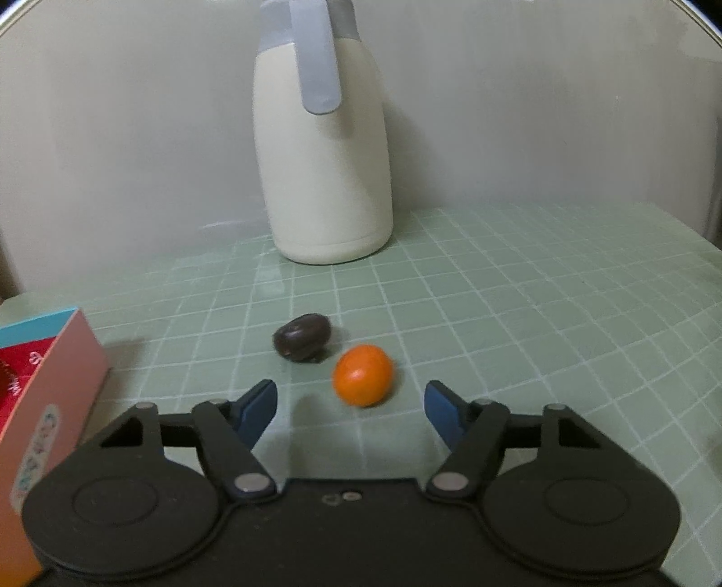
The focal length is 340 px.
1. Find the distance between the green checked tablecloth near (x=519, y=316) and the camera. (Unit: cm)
About 22.2cm
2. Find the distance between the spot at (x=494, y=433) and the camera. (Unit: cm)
About 7.8cm
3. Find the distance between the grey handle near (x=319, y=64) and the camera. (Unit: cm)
About 18.5cm
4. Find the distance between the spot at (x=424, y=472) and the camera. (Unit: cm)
About 13.7cm
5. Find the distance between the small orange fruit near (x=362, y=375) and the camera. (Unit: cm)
About 16.2cm
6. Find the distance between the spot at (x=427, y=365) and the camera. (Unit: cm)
About 19.4cm
